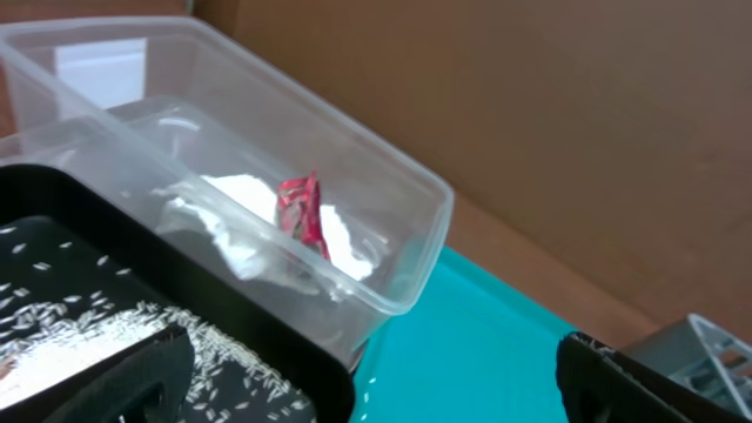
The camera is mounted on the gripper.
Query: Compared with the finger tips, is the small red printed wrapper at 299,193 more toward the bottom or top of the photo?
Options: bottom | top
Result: top
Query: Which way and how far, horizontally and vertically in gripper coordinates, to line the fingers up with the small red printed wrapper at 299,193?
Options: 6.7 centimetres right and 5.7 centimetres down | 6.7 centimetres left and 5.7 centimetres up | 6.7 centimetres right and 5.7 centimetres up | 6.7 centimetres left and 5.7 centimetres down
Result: 6.7 centimetres left and 5.7 centimetres down
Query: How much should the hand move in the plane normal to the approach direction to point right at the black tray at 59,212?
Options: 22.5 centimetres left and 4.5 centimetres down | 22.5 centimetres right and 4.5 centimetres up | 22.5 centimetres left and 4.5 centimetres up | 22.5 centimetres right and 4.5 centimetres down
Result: 22.5 centimetres left and 4.5 centimetres down
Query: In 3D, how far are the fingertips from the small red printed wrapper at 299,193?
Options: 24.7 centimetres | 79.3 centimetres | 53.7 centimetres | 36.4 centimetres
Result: 24.7 centimetres
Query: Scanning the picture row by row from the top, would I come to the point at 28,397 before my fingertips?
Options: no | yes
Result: no
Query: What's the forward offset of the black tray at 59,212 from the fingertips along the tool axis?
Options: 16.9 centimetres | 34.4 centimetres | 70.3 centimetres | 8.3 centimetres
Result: 16.9 centimetres
